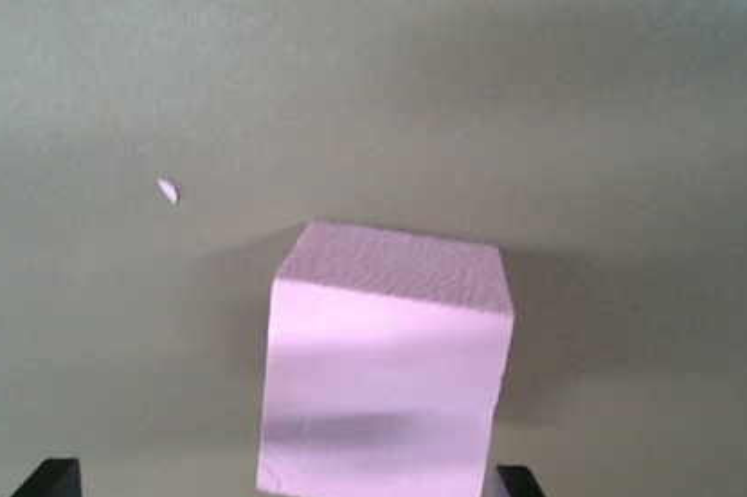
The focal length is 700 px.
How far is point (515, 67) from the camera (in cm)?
20.8
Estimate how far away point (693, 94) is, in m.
0.20
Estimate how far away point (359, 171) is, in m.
0.22
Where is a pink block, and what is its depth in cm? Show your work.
Location: (391, 323)
Endpoints: (268, 349), (497, 390)
Size in the image = sqrt((497 - 268)^2 + (390 - 349)^2) = 233 px
True size ≈ 5.8 cm
Depth = focal length * true size / size in the image = 700 * 5.8 / 233 = 17.4 cm
